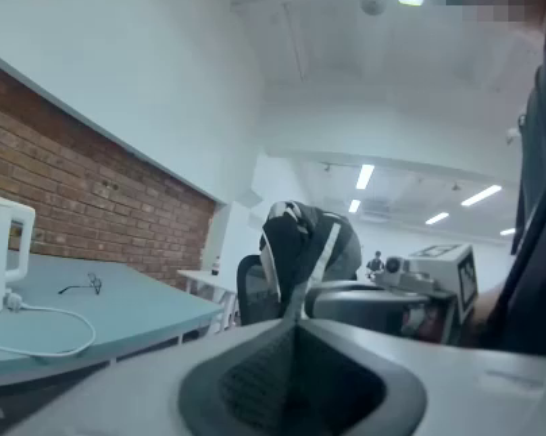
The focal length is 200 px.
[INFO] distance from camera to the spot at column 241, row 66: 1.770 metres.
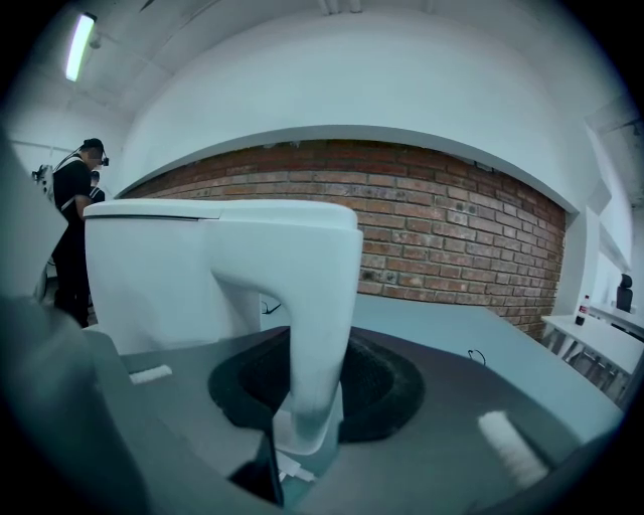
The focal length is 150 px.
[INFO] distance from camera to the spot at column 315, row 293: 0.066 metres.
